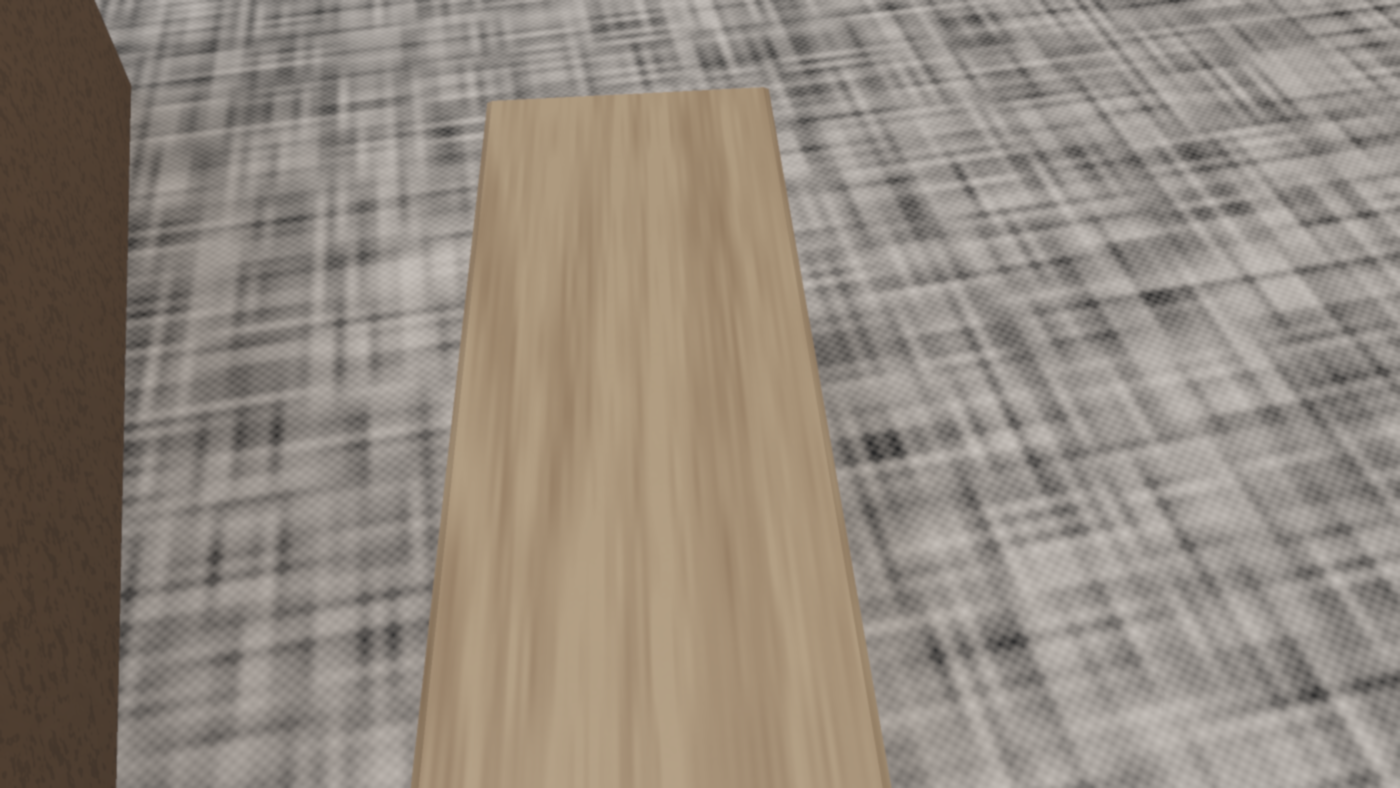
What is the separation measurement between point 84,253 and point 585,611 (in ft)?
0.653

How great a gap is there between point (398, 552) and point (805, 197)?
0.510ft

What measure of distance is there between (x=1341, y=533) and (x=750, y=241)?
5.94 inches

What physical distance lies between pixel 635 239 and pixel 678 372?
33mm

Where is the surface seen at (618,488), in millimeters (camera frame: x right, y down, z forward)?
(-12, 14, 170)

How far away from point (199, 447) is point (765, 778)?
7.56 inches

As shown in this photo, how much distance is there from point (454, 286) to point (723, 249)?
133 mm

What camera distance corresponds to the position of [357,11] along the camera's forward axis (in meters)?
0.417

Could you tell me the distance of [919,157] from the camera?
35.2 centimetres

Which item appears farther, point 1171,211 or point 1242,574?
point 1171,211

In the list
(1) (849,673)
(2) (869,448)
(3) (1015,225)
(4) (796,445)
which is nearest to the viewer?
(1) (849,673)

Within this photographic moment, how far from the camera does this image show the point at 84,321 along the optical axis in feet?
0.903

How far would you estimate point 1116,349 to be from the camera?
0.297 metres

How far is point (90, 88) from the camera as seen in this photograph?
33.4 centimetres

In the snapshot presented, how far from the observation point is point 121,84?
14.72 inches

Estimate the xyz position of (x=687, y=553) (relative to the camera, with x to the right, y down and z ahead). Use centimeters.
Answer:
(-0.2, 2.2, 16.2)

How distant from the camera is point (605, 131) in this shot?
0.230 meters

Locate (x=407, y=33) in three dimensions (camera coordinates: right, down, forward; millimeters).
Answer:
(-100, -123, 407)

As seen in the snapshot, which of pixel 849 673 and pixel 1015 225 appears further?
pixel 1015 225

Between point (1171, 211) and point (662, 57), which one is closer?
point (1171, 211)

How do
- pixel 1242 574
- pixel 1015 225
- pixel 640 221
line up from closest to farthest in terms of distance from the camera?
1. pixel 640 221
2. pixel 1242 574
3. pixel 1015 225

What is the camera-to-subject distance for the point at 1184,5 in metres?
0.408

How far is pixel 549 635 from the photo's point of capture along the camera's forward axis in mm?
154
